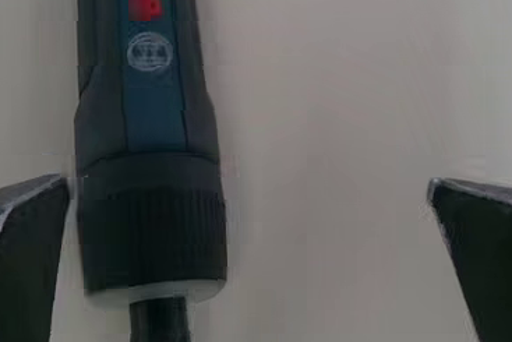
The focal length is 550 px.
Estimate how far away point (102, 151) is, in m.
0.141
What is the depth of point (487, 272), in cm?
8.4
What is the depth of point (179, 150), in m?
0.140
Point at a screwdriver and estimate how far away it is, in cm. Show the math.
Location: (137, 76)
Endpoints: (75, 110), (212, 104)
Apparent span = sqrt((212 - 75)**2 + (110 - 104)**2) = 137 px
Physical span ~ 3.7 cm
Distance from the camera = focal length * physical span / apparent span = 550 * 3.7 / 137 = 14.9 cm
